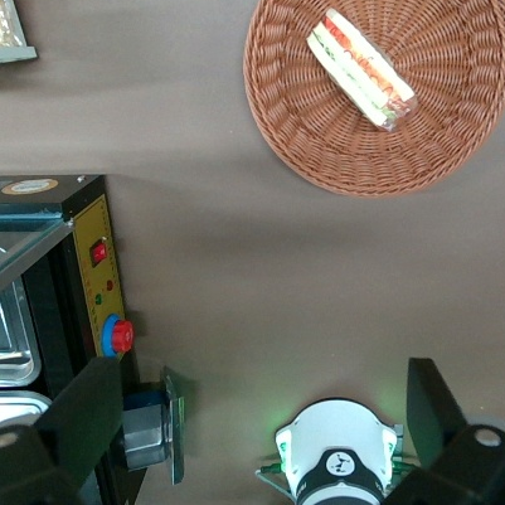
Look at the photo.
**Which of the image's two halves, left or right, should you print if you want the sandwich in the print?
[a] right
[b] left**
[a] right

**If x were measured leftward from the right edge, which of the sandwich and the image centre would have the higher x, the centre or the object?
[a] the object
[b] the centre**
[b] the centre

